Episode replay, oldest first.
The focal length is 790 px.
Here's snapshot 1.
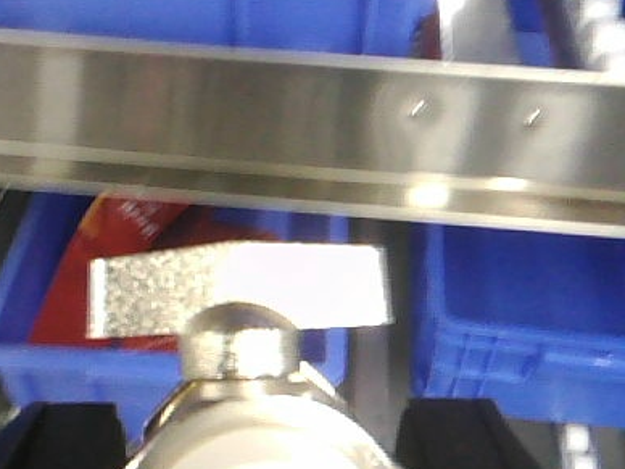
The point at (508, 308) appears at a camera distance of 1000 mm.
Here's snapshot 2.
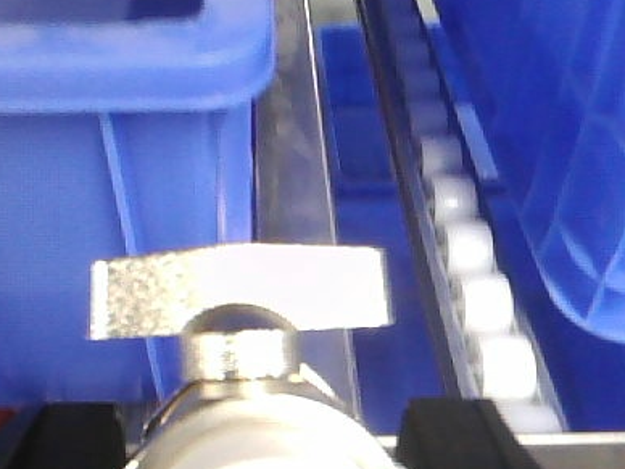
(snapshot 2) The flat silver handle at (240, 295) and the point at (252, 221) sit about 174 mm from each other.
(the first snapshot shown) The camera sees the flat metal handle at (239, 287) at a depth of 117 mm.
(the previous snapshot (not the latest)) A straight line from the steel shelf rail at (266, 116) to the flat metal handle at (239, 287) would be 322 mm long.
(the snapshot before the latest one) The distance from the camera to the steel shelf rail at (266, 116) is 430 mm.
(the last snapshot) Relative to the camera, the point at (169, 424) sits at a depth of 100 mm.
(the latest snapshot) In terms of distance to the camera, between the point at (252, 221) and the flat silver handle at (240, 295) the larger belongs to the point at (252, 221).
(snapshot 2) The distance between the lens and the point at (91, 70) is 190 mm.
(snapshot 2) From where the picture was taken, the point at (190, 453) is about 93 mm away.
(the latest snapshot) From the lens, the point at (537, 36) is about 375 mm away.
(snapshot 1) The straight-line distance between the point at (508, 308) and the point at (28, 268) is 569 mm.
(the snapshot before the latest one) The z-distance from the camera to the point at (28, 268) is 833 mm.
